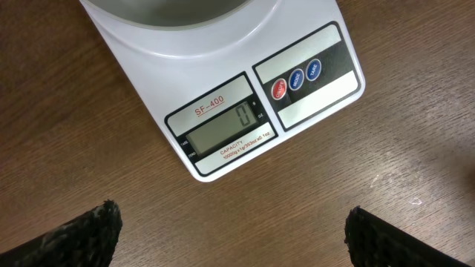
- Tell me the up/down offset of the scale at (241, 67) relative to the end effector's line of sight in the wrist image. I need it in cm. Count down as positive.
= -4.0
- From the jaws, how far left or right is the scale at (241, 67) in cm? Count left as positive.
= -0.3
- Along the approach direction, how far must the gripper still advance to reach the scale at (241, 67) in cm?
= 10.3
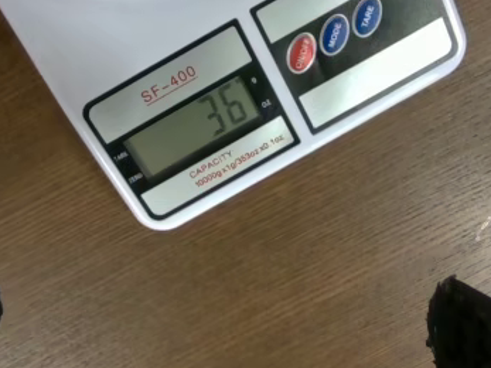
- Tell me the up/down offset of the scale at (232, 29) relative to the end effector's line of sight in the wrist image. I need it in cm. Use signs: + is down.
= -3.3
- From the jaws, how far left or right is the scale at (232, 29) in cm? Positive means left.
= -0.4
- Along the approach direction, how far must the gripper still advance to reach the display at (220, 111) in cm?
= 9.5
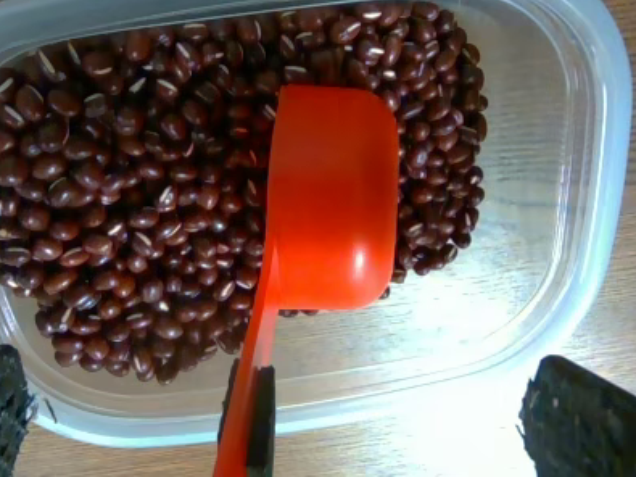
- Tell me the up/down offset of the scoop at (332, 179) relative to the end effector's line of sight in the wrist image. I need it in cm. Use signs: + is down.
= -2.4
- From the jaws, how far left or right is the scoop at (332, 179) in cm? Use signs: + is left.
= -1.1
- Along the approach direction, how far must the gripper still advance to reach the container at (458, 337) in cm?
= 11.0
